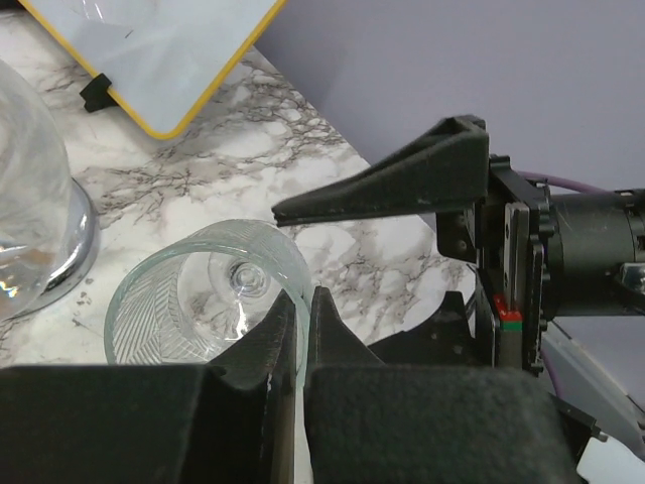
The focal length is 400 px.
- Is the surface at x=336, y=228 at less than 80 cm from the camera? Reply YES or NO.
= YES
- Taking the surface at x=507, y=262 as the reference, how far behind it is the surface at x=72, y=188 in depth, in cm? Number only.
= 18.0
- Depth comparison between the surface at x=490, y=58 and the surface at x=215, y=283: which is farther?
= surface at x=490, y=58
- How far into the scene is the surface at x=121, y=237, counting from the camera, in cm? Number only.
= 35.2
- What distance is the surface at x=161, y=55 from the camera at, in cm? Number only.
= 37.7
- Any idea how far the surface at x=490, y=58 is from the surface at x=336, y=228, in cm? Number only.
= 25.9
